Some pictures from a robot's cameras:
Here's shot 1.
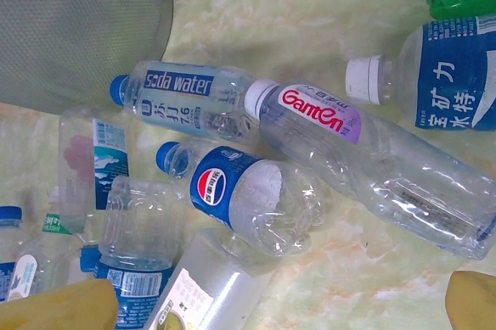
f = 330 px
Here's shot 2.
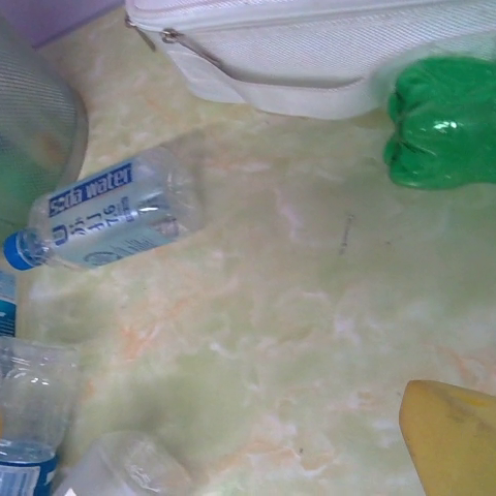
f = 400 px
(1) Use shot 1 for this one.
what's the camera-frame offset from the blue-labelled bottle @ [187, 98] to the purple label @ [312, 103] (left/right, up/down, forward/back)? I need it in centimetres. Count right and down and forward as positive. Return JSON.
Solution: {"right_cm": 9.1, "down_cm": 1.1, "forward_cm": -4.3}
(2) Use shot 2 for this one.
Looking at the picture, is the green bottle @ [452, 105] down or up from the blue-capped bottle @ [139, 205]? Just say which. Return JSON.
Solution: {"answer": "up"}
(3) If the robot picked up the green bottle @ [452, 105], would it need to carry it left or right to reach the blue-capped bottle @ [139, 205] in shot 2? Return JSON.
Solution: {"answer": "left"}
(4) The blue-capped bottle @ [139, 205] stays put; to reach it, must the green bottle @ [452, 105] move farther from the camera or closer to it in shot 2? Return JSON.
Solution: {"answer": "farther"}
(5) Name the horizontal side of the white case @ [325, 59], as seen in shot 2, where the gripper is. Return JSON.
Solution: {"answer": "left"}
